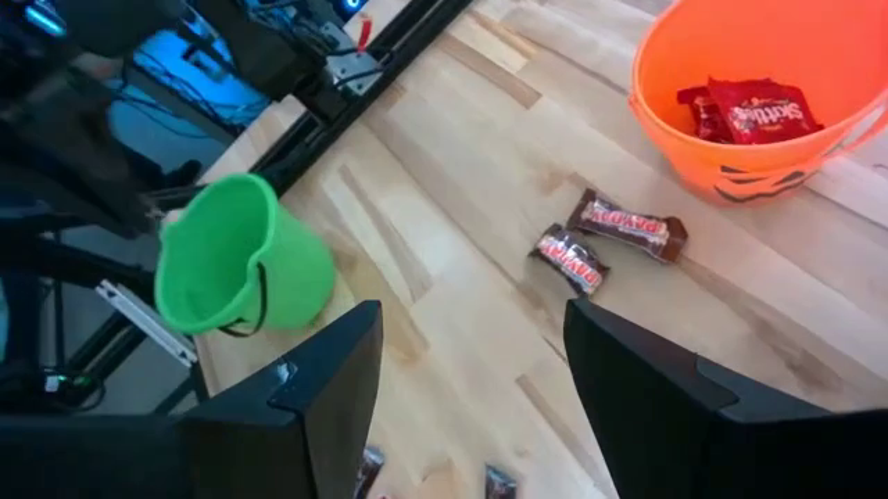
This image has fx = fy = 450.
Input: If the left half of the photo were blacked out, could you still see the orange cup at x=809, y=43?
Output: Yes
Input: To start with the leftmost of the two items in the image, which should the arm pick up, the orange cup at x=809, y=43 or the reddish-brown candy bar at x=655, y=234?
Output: The reddish-brown candy bar
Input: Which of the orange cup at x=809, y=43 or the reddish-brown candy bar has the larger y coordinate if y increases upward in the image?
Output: The orange cup
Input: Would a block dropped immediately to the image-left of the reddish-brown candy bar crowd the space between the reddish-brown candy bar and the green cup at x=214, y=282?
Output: Yes
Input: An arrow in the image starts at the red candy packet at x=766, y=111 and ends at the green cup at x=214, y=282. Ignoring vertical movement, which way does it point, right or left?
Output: Left
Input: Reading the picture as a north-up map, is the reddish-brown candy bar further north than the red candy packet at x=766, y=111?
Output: No
